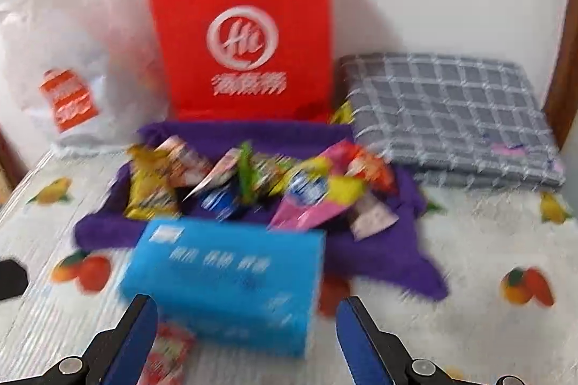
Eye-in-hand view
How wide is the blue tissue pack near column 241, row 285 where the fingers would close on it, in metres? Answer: 0.098 m.
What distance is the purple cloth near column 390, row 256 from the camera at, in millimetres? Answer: 268 mm.
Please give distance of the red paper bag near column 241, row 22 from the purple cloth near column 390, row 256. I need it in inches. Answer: 12.3 in.
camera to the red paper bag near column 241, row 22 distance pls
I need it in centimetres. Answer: 34.9 cm.
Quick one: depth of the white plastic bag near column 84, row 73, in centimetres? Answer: 38.1 cm.
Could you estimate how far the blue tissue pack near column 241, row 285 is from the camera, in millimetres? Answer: 235 mm.
